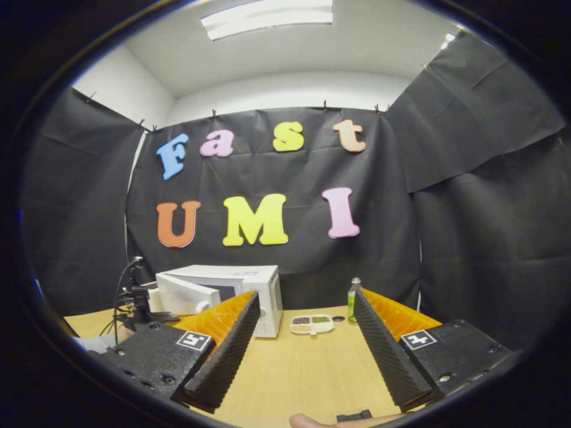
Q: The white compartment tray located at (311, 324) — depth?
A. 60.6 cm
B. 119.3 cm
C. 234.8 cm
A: A
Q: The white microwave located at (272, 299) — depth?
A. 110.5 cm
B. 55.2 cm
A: B
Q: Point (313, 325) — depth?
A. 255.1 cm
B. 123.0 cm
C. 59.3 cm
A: C
